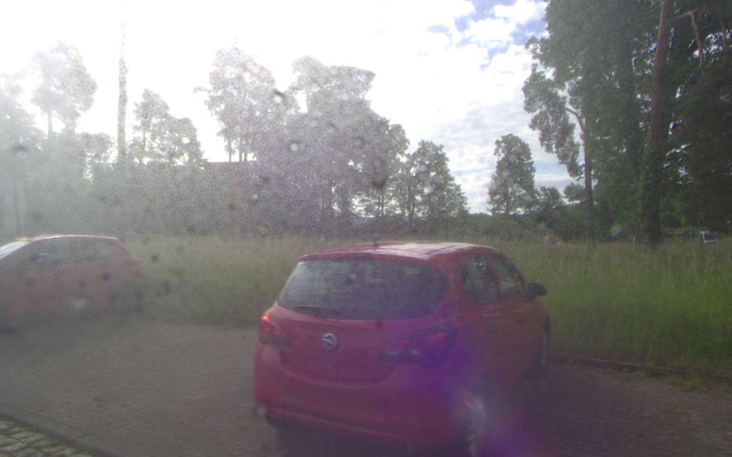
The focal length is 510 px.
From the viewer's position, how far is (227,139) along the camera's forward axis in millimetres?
53704

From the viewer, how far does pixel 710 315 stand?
6.47 metres

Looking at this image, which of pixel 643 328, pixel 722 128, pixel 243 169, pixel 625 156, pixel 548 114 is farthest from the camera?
pixel 243 169

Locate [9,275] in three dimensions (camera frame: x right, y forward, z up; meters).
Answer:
(-5.64, 7.81, -0.71)

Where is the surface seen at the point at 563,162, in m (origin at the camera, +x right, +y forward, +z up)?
(16.71, 44.87, 5.40)

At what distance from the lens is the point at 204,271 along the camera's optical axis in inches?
424

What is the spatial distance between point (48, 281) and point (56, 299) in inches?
13.4

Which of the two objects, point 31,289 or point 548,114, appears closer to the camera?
point 31,289

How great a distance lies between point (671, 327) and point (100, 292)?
888 centimetres

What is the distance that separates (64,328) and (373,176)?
150 feet

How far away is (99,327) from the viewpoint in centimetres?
840

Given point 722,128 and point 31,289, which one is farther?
point 722,128

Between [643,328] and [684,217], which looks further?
[684,217]

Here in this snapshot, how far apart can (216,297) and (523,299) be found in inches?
248

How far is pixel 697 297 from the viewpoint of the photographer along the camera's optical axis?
716 cm

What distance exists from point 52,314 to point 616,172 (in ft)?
85.2

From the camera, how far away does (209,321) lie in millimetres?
8752

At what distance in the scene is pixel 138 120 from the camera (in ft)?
235

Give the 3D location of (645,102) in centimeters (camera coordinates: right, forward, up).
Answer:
(1250, 2385, 545)

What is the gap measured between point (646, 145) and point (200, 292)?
24638mm

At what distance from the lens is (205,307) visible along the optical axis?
9268 millimetres

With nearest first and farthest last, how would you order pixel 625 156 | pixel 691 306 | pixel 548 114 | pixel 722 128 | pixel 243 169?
pixel 691 306, pixel 722 128, pixel 625 156, pixel 548 114, pixel 243 169

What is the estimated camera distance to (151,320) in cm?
918
